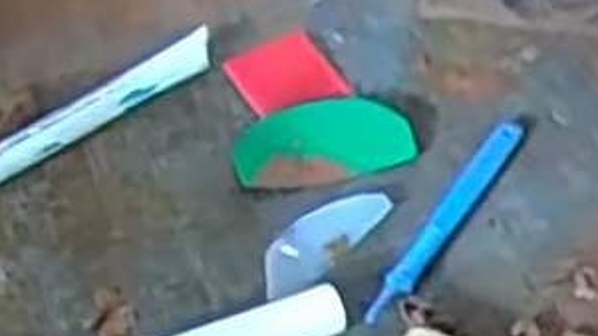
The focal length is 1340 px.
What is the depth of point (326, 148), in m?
0.616
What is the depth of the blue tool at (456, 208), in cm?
58.8
